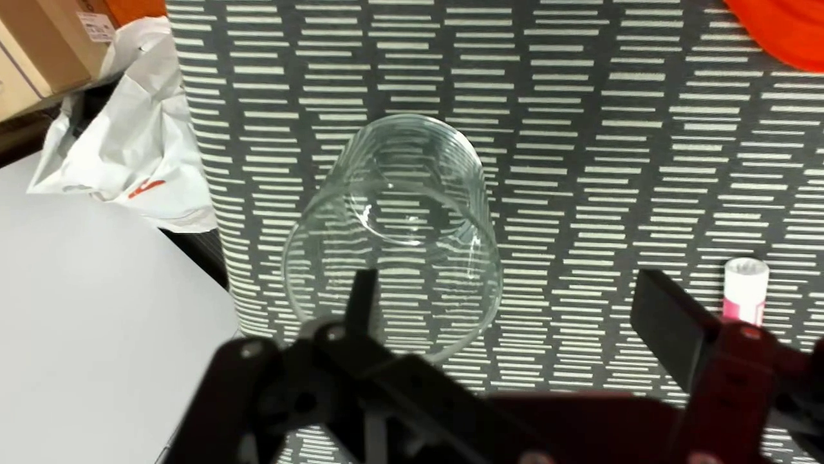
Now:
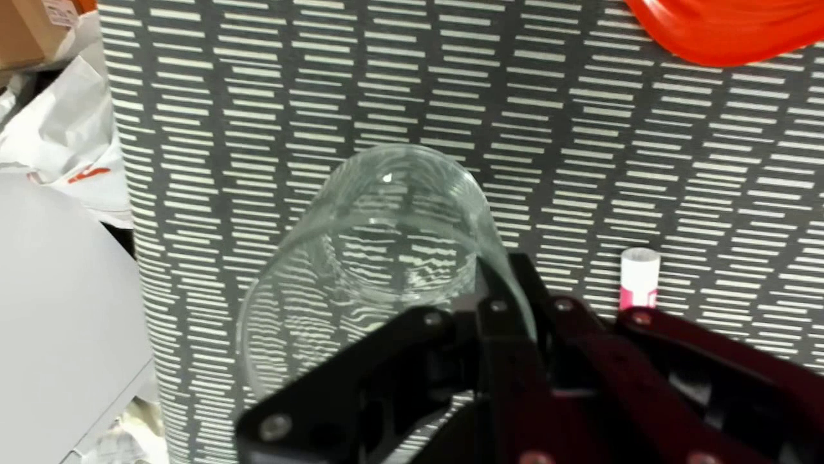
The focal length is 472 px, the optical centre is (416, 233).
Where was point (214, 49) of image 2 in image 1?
[298, 101]
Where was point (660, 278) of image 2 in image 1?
[768, 287]
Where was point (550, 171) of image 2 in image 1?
[648, 190]
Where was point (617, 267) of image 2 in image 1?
[719, 277]
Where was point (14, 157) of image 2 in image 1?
[78, 180]
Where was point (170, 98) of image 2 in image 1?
[258, 151]
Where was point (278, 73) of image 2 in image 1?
[363, 118]
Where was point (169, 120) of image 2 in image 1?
[258, 172]
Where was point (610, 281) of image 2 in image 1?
[712, 291]
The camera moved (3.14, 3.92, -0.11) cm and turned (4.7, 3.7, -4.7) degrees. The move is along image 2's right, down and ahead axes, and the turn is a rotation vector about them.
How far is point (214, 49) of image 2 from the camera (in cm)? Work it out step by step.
In image 1: (298, 101)
Lens distortion: small
Corrected for the turn = (298, 101) rotated by (-4.7, -3.7, 4.7) degrees = (278, 130)
Disparity in y = 130 - 49 = 81 px
Pixels from centre = 130 - 233 = -103 px
Depth = (focal length * move down - pixels from centre * move ahead) / disparity = (472 * 3.92 - (-103) * (-0.11)) / 81 = (1850.24 - 11.33) / 81 = 1838.91 / 81 = 22.7 cm
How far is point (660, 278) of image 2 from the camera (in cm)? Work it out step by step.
In image 1: (768, 287)
Lens distortion: small
Corrected for the turn = (768, 287) rotated by (-4.7, -3.7, 4.7) degrees = (721, 350)
Disparity in y = 350 - 278 = 72 px
Pixels from centre = 350 - 233 = 117 px
Depth = (focal length * move down - pixels from centre * move ahead) / disparity = (472 * 3.92 - 117 * (-0.11)) / 72 = (1850.24 - (-12.87)) / 72 = 1863.11 / 72 = 25.9 cm
